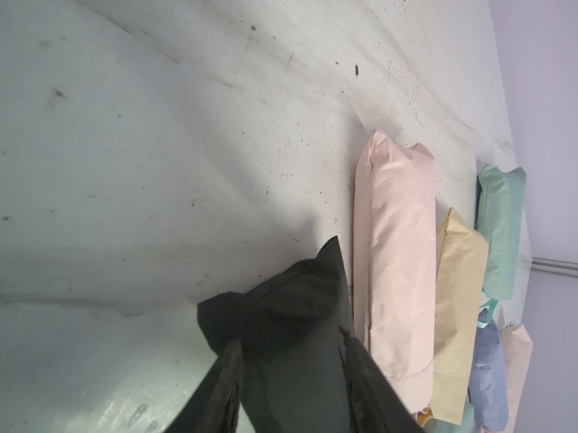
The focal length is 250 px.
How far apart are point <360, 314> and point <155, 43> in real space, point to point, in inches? Around 7.1 in.
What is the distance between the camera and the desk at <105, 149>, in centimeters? Around 9.1 cm.
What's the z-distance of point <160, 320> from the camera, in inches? Around 4.2 in.
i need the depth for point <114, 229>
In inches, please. Around 3.7 in.
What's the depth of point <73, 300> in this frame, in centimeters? Around 8.9 cm.
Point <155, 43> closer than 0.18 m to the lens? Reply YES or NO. YES.
